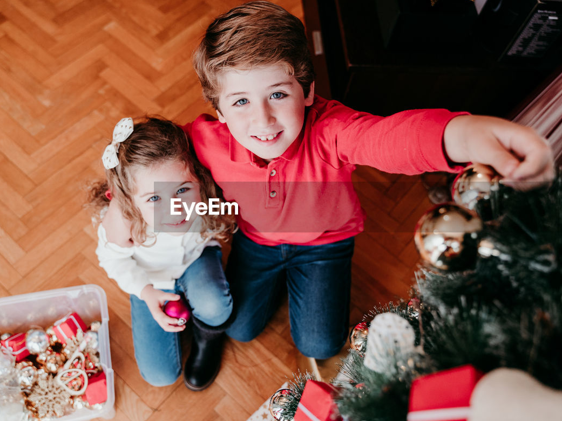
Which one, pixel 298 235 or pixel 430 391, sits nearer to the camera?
pixel 430 391

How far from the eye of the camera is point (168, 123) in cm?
85

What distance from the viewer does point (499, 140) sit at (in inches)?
16.4

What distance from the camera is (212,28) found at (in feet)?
2.42

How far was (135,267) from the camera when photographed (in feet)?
3.14

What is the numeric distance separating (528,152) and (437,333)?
187 mm

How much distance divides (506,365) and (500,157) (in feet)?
0.63

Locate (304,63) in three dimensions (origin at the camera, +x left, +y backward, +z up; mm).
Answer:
(-43, -746, 270)

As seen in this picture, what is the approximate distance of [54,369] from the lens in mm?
995

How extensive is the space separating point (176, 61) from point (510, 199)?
140 centimetres

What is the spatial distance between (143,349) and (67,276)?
0.36 metres

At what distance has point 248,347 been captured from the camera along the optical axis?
45.5 inches

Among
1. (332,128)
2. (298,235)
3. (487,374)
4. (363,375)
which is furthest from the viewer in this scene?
(298,235)

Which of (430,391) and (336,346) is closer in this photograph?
(430,391)

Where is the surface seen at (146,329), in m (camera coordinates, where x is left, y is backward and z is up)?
(0.35, -1.03, -0.31)

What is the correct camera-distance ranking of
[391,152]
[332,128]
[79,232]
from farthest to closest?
[79,232], [332,128], [391,152]

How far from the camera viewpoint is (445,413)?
1.02 feet

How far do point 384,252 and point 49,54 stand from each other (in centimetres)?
140

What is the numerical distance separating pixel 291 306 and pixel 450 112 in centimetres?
73

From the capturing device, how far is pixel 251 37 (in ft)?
2.26

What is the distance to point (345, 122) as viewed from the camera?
75cm

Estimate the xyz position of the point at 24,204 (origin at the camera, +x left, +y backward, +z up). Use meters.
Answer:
(0.82, -1.25, 0.02)

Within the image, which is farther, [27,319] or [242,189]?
[27,319]
